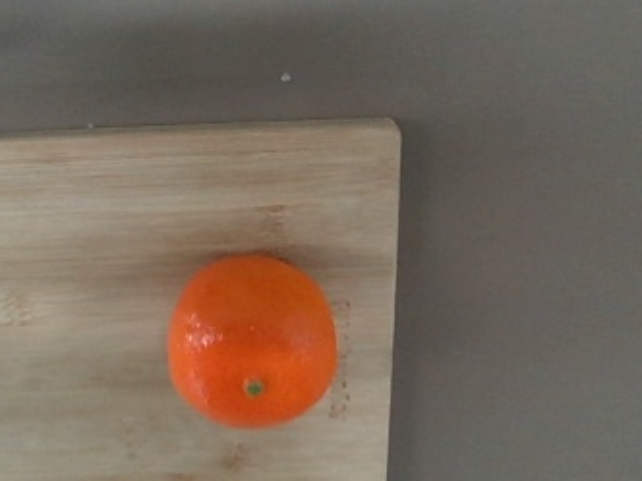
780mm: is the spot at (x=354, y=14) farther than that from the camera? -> No.
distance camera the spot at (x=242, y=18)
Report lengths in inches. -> Around 12.3in.
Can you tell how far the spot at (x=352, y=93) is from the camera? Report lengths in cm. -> Around 33.2cm.
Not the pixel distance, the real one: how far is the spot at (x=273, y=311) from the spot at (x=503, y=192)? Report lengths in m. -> Around 0.129m.
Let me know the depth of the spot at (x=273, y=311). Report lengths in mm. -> Around 300mm.
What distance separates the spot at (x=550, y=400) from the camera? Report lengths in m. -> Around 0.409m.
